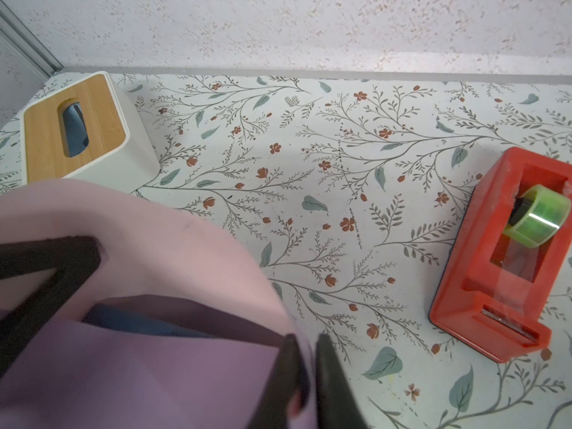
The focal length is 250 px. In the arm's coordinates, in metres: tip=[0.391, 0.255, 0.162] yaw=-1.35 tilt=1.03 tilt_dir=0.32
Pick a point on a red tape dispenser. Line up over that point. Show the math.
Red tape dispenser: pixel (520, 223)
Going straight down, the gripper lands at: (332, 363)
Error right in the picture ≈ 0.147 m
Error up in the picture ≈ 0.083 m
Picture right, in the arm's axes = (cos(yaw), sin(yaw)) = (cos(-1.35), sin(-1.35)) = (0.219, -0.976)
Picture up, in the arm's axes = (-sin(yaw), cos(yaw)) = (0.976, 0.219)
Move = error right × picture right + error up × picture up = 0.147 × (0.219, -0.976) + 0.083 × (0.976, 0.219) = (0.113, -0.125) m
Goal = tip + move = (0.391, 0.255) + (0.113, -0.125) = (0.504, 0.130) m
Distance to move = √(0.113² + (-0.125)²) = 0.169 m
Lined up to begin with (within 0.02 m)? 0.169 ≥ 0.02, so no
